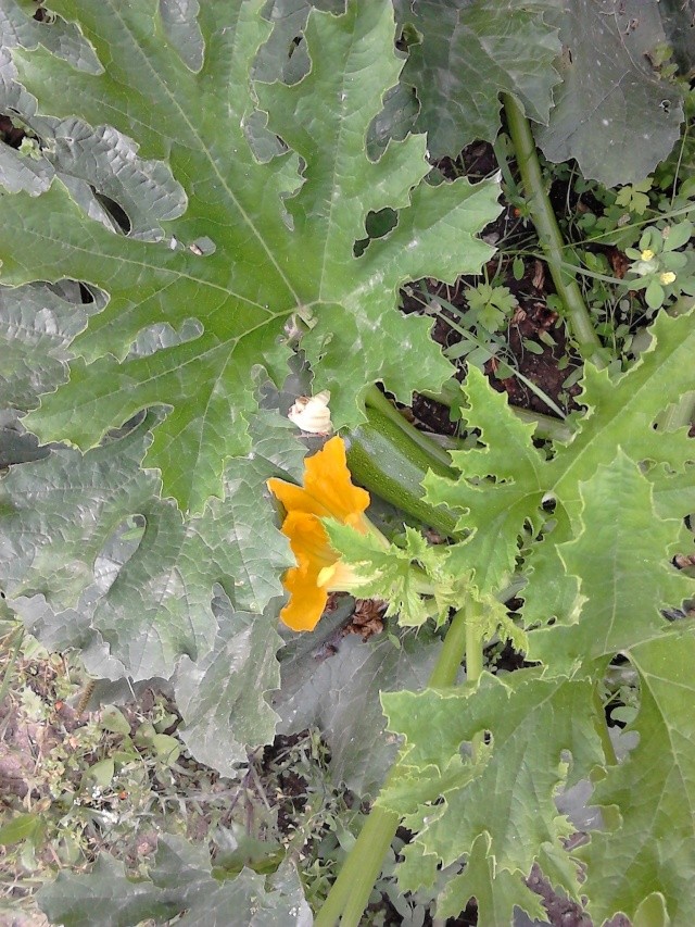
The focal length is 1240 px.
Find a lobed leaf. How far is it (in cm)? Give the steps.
Pixel: (498, 765)
Opposite edges: (405, 819), (590, 700)
Size in pixels = √((590 - 405)² + (819 - 700)²) = 220 px
True size ≈ 14.3 cm
Depth = focal length · true size / size in pixels = 1240 · 14.3 / 220 = 80.6 cm
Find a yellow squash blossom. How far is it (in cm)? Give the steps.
Pixel: (313, 535)
Opposite edges: (304, 628), (332, 439)
Size in pixels = √((332 - 304)² + (628 - 439)²) = 191 px
True size ≈ 14.2 cm
Depth = focal length · true size / size in pixels = 1240 · 14.2 / 191 = 92.2 cm
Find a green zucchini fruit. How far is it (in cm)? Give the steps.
Pixel: (399, 467)
Opposite edges: (363, 424), (459, 537)
Size in pixels = √((459 - 363)² + (537 - 424)²) = 148 px
True size ≈ 12.2 cm
Depth = focal length · true size / size in pixels = 1240 · 12.2 / 148 = 102.2 cm
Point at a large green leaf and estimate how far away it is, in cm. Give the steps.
Pixel: (175, 894)
Opposite edges: (40, 892), (303, 897)
Size in pixels = √((303 - 40)² + (897 - 892)²) = 263 px
True size ≈ 20.5 cm
Depth = focal length · true size / size in pixels = 1240 · 20.5 / 263 = 96.7 cm
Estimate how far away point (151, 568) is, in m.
0.91
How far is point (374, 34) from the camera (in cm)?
80.0
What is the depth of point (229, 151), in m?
0.83
